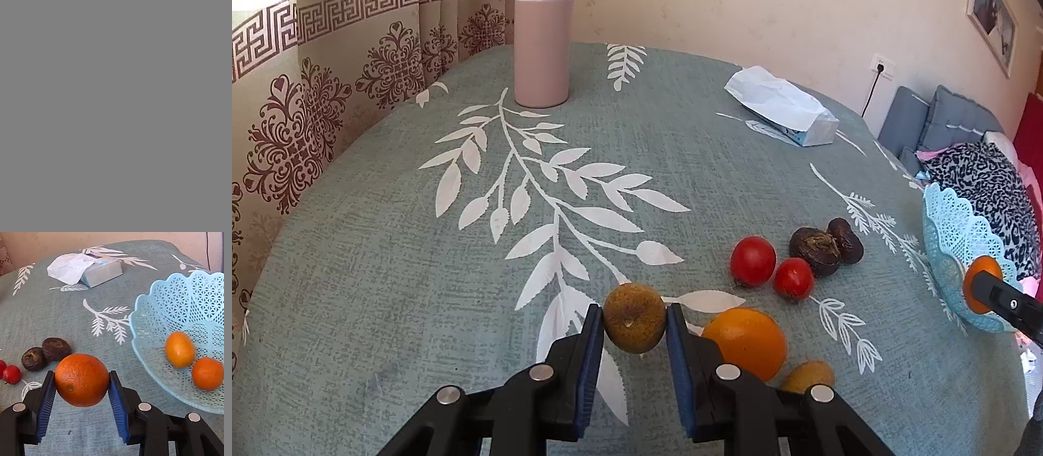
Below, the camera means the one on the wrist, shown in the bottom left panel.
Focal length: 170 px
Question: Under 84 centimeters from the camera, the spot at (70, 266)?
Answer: yes

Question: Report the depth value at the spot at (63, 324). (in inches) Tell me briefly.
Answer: The camera sees the spot at (63, 324) at a depth of 11.3 inches.

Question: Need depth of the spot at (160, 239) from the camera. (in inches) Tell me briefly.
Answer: The spot at (160, 239) is at a depth of 39.1 inches.

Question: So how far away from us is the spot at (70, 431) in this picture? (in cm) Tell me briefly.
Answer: From the viewpoint of this photo, the spot at (70, 431) is 16.2 centimeters away.

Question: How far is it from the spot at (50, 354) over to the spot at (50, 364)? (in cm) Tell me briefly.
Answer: The distance of the spot at (50, 354) from the spot at (50, 364) is about 2.4 centimeters.

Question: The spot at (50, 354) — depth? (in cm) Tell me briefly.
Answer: Along the camera's viewing axis, the spot at (50, 354) is 21.5 centimeters out.

